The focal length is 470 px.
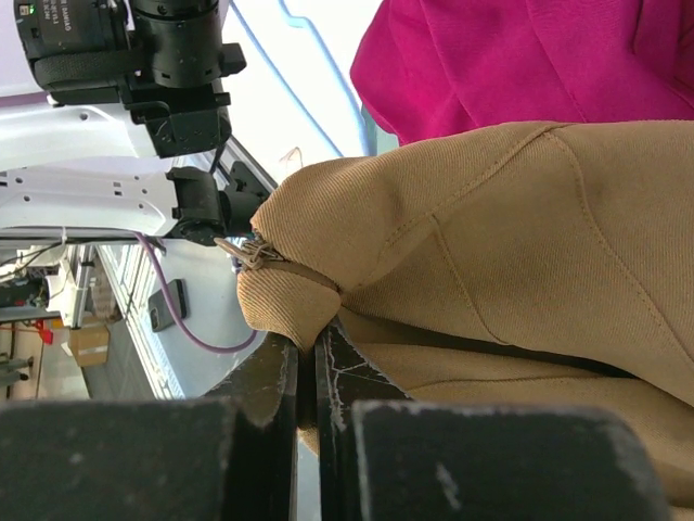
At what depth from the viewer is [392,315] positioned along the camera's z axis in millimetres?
164

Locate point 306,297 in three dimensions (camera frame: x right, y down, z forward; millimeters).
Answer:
(-10, 9, 118)

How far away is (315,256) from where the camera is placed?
12.3 centimetres

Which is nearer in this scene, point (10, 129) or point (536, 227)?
point (536, 227)

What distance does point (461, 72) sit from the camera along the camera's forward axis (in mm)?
283

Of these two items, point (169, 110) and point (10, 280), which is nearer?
point (169, 110)

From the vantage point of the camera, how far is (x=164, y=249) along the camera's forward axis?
91.0 centimetres

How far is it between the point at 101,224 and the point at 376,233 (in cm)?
44.2

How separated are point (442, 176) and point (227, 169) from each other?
1.993 ft

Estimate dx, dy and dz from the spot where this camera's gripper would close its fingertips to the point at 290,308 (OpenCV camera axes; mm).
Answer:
(-2, -5, -33)

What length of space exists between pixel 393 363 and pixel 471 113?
7.30 inches

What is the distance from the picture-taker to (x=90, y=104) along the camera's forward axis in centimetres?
31.8

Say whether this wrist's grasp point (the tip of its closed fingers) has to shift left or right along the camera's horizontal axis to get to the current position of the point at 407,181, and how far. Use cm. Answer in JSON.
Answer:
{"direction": "right", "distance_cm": 3.1}

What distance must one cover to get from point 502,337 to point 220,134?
291mm

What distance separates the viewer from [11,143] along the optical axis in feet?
1.07

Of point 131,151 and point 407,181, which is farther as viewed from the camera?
point 131,151

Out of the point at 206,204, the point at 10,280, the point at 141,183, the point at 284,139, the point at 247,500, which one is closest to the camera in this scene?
the point at 247,500

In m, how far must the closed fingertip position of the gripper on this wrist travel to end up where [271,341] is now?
0.04

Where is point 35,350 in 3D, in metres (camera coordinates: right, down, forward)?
(-3.230, 0.928, 4.600)

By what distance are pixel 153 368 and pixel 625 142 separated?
3.259 ft

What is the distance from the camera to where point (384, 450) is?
0.107 feet

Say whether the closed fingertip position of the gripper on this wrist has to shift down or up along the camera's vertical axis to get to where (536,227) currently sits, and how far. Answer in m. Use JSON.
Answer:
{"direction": "up", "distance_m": 0.028}

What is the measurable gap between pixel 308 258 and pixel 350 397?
5.1cm

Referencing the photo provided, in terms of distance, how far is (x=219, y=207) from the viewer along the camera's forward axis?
0.58m

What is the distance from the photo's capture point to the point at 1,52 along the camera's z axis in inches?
24.14

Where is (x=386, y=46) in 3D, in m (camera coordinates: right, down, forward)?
(0.029, -0.160, 0.353)

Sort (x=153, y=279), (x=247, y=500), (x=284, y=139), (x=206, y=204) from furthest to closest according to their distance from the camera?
(x=153, y=279) → (x=284, y=139) → (x=206, y=204) → (x=247, y=500)
